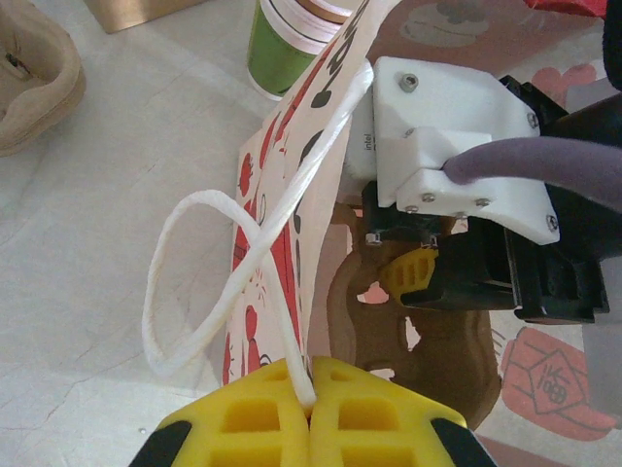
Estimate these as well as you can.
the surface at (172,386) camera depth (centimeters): 29.6
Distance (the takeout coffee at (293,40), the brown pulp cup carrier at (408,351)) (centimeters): 22.2
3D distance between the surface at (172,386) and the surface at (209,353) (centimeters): 3.6
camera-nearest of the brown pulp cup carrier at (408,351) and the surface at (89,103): brown pulp cup carrier at (408,351)
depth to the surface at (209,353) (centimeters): 30.9
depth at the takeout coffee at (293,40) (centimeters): 26.6
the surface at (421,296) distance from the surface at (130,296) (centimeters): 22.6
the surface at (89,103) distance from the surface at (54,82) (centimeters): 6.1
